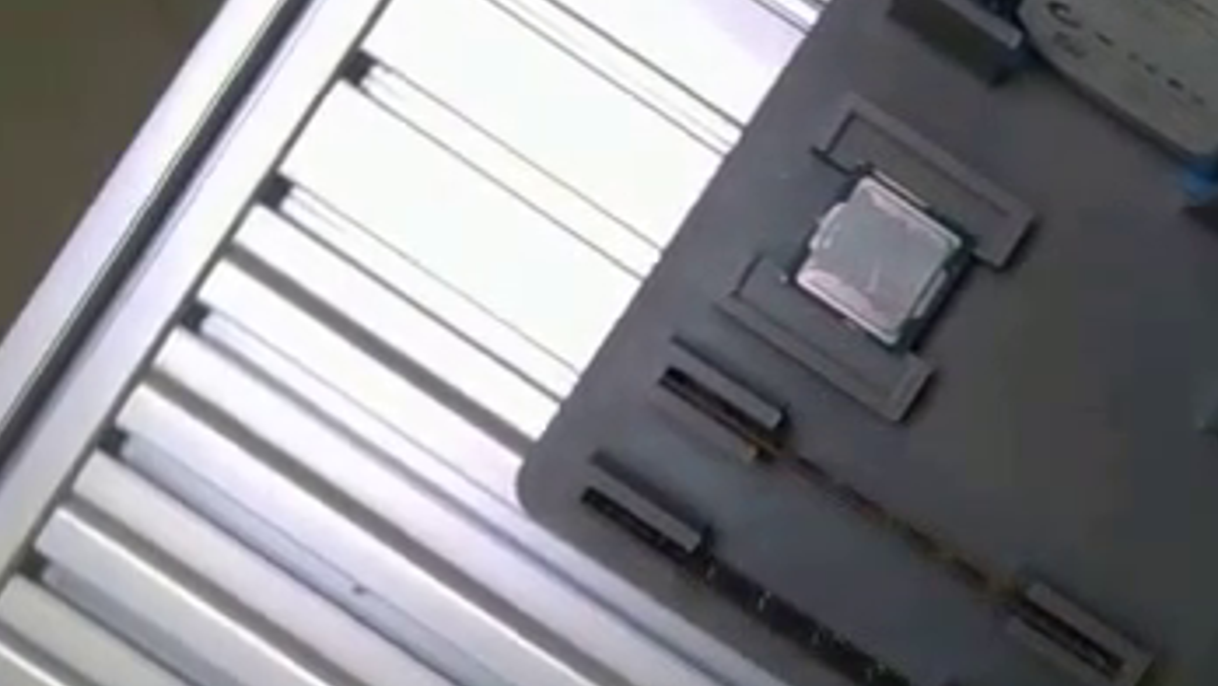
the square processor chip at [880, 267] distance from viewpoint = 35 centimeters
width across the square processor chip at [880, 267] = 4 centimeters
